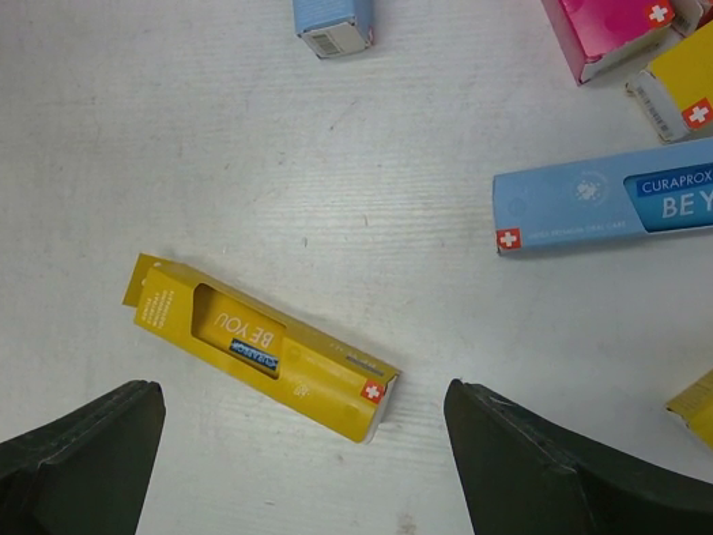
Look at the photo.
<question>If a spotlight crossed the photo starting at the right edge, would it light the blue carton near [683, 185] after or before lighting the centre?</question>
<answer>before</answer>
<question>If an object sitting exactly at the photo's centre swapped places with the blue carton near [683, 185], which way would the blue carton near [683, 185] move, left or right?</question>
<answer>left</answer>
